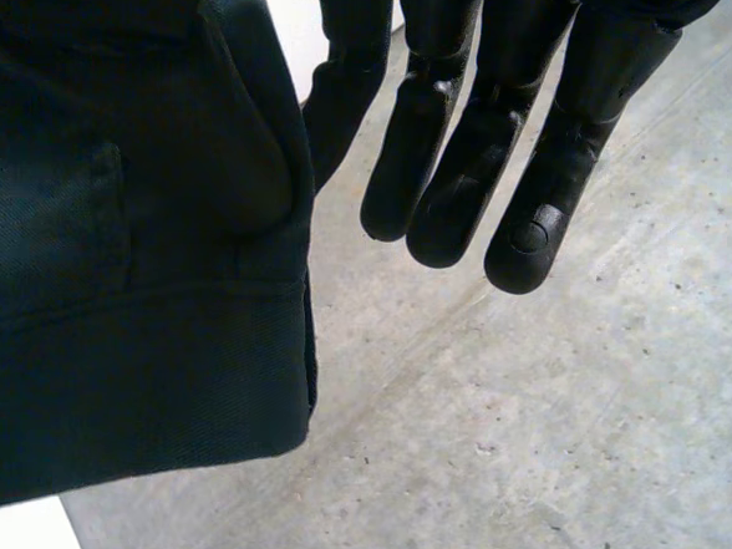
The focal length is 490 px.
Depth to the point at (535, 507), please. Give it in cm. Around 66.0 centimetres.
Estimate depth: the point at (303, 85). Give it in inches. It's roughly 40.7 inches from the lens.
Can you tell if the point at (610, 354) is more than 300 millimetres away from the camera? yes
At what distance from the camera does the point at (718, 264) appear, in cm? It's 74.5 centimetres away.
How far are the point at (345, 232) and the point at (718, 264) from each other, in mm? My estimate is 605 millimetres.
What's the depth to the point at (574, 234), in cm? Around 81.5 centimetres.
